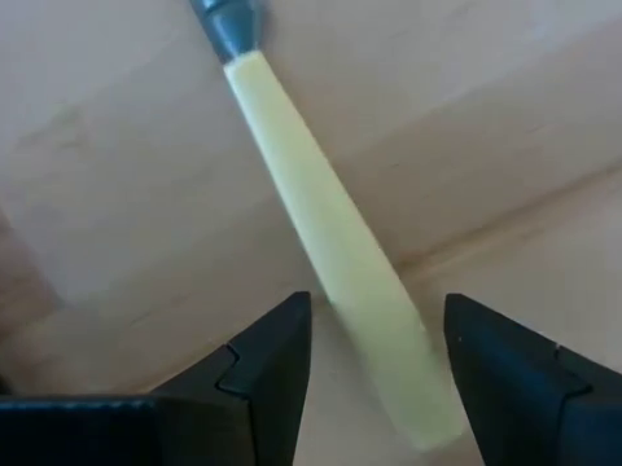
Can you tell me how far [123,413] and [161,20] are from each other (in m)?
0.10

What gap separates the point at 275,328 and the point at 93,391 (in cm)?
9.0

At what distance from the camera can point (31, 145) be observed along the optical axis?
0.402 feet

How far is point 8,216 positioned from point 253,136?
78mm

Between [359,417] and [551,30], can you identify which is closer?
[551,30]

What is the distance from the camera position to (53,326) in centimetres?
13.6

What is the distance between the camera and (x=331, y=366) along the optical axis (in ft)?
0.41

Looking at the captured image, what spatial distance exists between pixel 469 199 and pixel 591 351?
0.185ft

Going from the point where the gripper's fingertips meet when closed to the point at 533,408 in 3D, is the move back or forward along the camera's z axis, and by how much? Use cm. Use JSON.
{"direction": "back", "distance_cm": 4.5}

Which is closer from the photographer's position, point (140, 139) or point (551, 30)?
point (551, 30)

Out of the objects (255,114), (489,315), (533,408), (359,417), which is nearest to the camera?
(533,408)

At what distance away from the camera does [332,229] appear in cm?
11.1

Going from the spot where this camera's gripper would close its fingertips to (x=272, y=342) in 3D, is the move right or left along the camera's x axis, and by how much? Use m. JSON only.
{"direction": "left", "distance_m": 0.025}

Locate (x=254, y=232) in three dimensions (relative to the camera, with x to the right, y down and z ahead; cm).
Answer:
(-1.6, 0.0, 11.9)

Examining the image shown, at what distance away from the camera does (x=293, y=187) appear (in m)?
0.11

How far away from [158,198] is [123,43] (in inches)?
1.61

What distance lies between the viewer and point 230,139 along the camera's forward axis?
11.4 cm

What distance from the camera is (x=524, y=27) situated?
9.7 centimetres

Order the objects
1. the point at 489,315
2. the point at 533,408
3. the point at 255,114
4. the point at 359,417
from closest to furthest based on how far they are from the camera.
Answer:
1. the point at 533,408
2. the point at 489,315
3. the point at 255,114
4. the point at 359,417

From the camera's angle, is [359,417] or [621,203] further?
[359,417]

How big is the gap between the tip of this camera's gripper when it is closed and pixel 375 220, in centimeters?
2.4

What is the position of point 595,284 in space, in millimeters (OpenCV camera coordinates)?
(77, 14, 108)

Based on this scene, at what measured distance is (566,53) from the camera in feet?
0.32

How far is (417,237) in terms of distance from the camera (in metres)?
0.11

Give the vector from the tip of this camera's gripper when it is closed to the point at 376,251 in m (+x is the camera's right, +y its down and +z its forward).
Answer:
(0.000, -0.015, 0.003)

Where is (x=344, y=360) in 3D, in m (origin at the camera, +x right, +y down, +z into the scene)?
(0.010, 0.038, 0.124)

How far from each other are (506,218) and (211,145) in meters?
0.08
